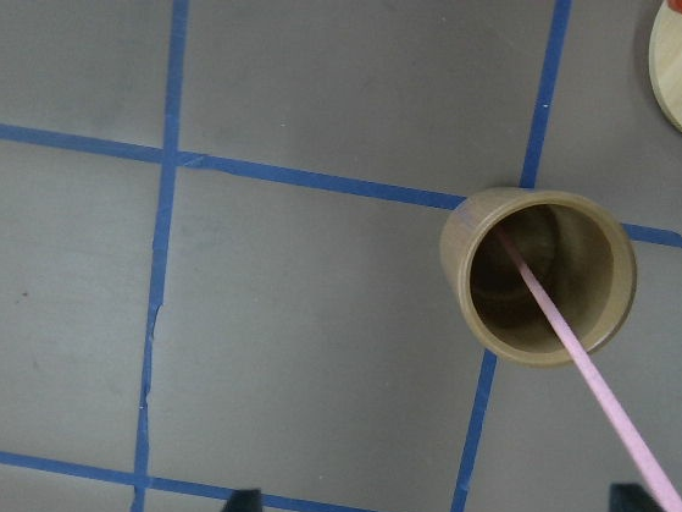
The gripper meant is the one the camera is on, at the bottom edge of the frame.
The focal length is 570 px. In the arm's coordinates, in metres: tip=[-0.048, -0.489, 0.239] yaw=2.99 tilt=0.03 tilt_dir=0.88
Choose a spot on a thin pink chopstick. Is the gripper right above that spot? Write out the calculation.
Thin pink chopstick: at (583, 354)
Spot straight below the gripper: (413, 329)
Error right in the image ≈ 0.074 m
Error up in the image ≈ 0.014 m (measured parallel to the ground, though from here the point appears below the landing spot)
Image right, in the arm's axes = (cos(yaw), sin(yaw)) = (cos(2.99), sin(2.99)) = (-0.989, 0.151)
Image up, in the arm's axes = (-sin(yaw), cos(yaw)) = (-0.151, -0.989)
Move = error right · image right + error up · image up = 0.074 · (-0.989, 0.151) + 0.014 · (-0.151, -0.989) = (-0.075, -0.003) m
Goal = tip + move = (-0.048, -0.489) + (-0.075, -0.003) = (-0.123, -0.492) m
Distance to move = √((-0.075)² + (-0.003)²) = 0.075 m
Lined up (within 0.02 m)? 0.075 ≥ 0.02, so no
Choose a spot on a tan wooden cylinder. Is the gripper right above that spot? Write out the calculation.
Tan wooden cylinder: at (460, 262)
Spot straight below the gripper: (413, 329)
Error right in the image ≈ 0.020 m
Error up in the image ≈ 0.057 m
Image right, in the arm's axes = (cos(yaw), sin(yaw)) = (cos(2.99), sin(2.99)) = (-0.989, 0.151)
Image up, in the arm's axes = (-sin(yaw), cos(yaw)) = (-0.151, -0.989)
Move = error right · image right + error up · image up = 0.020 · (-0.989, 0.151) + 0.057 · (-0.151, -0.989) = (-0.028, -0.053) m
Goal = tip + move = (-0.048, -0.489) + (-0.028, -0.053) = (-0.076, -0.542) m
Distance to move = √((-0.028)² + (-0.053)²) = 0.060 m
Lined up (within 0.02 m)? 0.060 ≥ 0.02, so no
